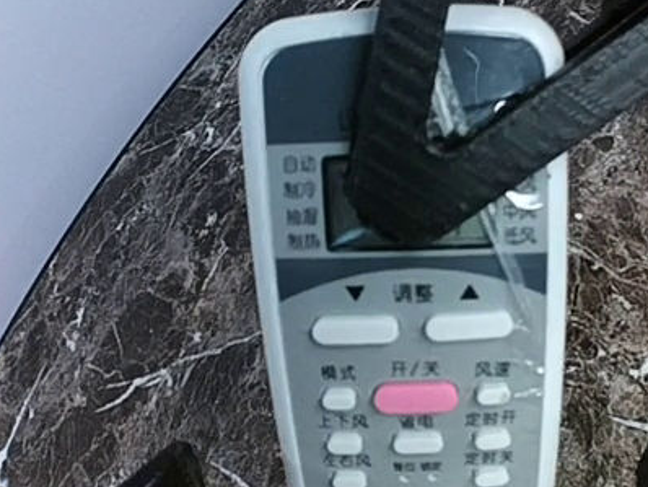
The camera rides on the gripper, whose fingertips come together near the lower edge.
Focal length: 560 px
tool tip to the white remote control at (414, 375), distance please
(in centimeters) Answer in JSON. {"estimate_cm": 2.1}
